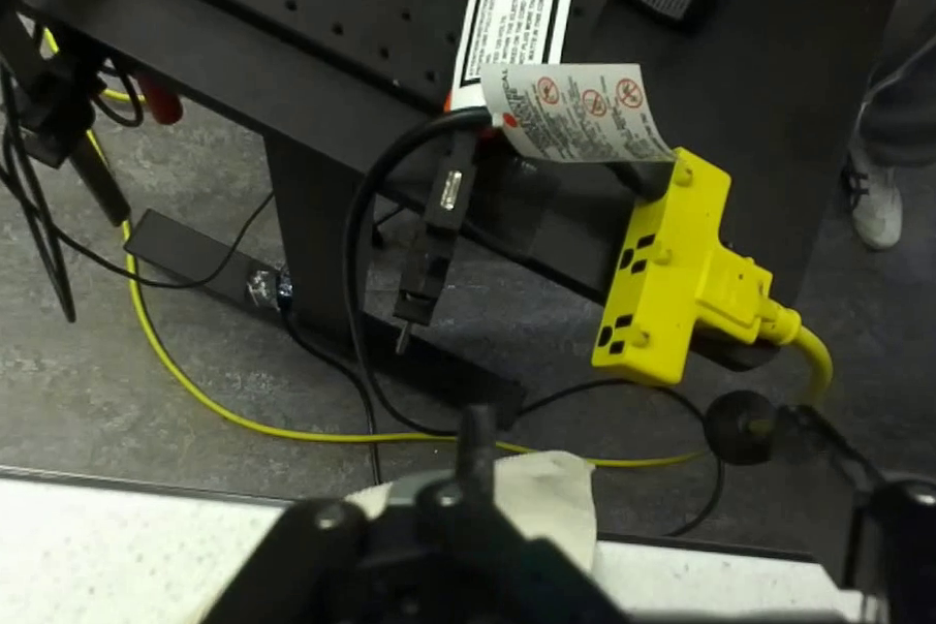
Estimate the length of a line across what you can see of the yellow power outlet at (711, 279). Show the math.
Physical size ≈ 7.8 cm
Opposite edges: (620, 253), (769, 296)
Size in the image = √((769 - 620)² + (296 - 253)²) = 155 px
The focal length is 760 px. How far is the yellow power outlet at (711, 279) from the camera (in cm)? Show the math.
Distance = focal length × physical size / size in the image = 760 × 7.8 / 155 = 38.2 cm
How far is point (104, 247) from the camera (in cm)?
119.3
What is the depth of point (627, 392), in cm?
127.9
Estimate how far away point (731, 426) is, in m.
0.62
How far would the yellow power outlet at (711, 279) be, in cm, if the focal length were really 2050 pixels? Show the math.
Distance = focal length × physical size / size in the image = 2050 × 7.8 / 155 = 103.2 cm
